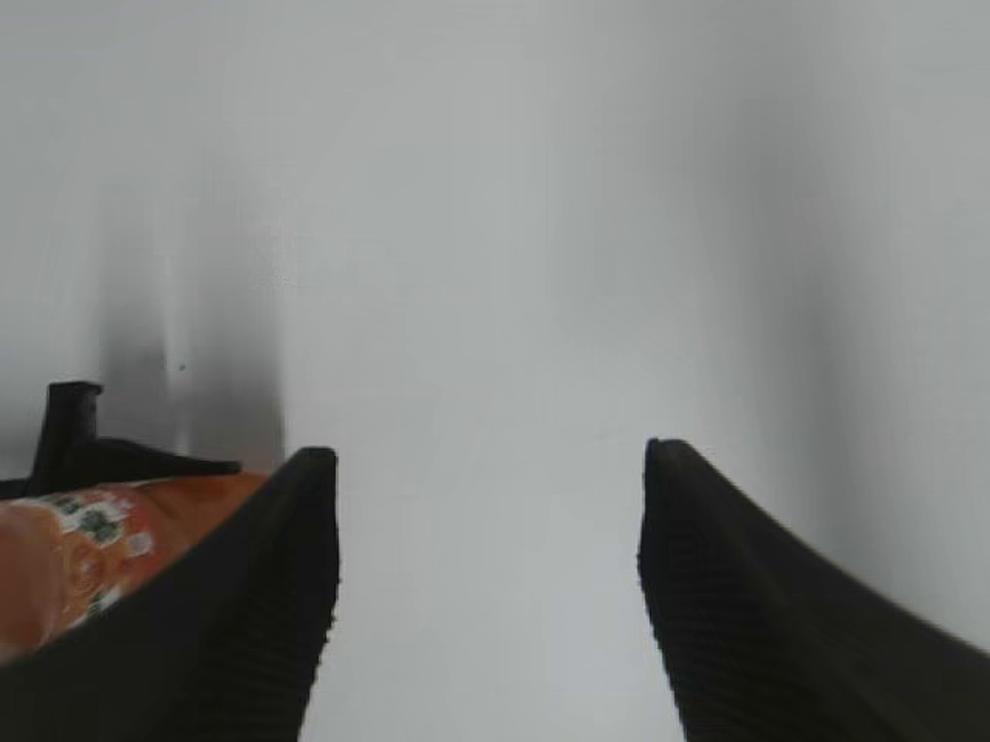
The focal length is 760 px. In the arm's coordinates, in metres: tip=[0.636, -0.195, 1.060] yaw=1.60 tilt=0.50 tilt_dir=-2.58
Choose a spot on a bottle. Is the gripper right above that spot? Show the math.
Bottle: pixel (78, 549)
Spot straight below the gripper: (628, 397)
Gap right in the picture: about -0.185 m
Gap up in the picture: about -0.047 m
Picture right, in the arm's axes = (cos(yaw), sin(yaw)) = (cos(1.60), sin(1.60)) = (-0.029, 1.000)
Picture up, in the arm's axes = (-sin(yaw), cos(yaw)) = (-1.000, -0.029)
Move = gap right * picture right + gap up * picture up = -0.185 * (-0.029, 1.000) + (-0.047) * (-1.000, -0.029) = (0.052, -0.184) m
New position = tip + move = (0.636, -0.195) + (0.052, -0.184) = (0.688, -0.379) m
Distance to move = sqrt(0.052^2 + (-0.184)^2) = 0.191 m
Lined up (within 0.02 m)? 0.191 >= 0.02, so no
